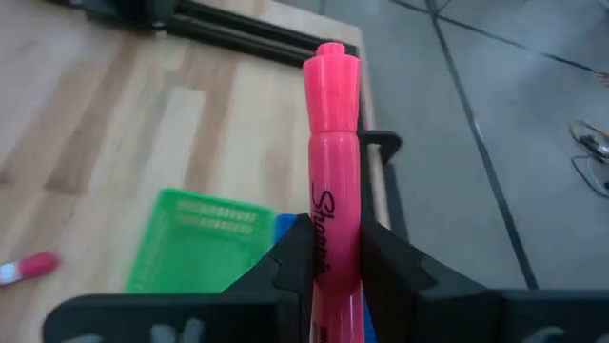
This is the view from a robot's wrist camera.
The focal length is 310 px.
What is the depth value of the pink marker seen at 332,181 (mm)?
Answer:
approximately 94 mm
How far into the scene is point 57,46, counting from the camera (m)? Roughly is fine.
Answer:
approximately 0.40 m
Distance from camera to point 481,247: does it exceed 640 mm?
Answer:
yes
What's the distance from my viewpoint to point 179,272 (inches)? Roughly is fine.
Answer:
approximately 12 in
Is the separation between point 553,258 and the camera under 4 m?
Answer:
yes
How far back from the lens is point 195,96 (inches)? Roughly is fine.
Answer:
approximately 17 in
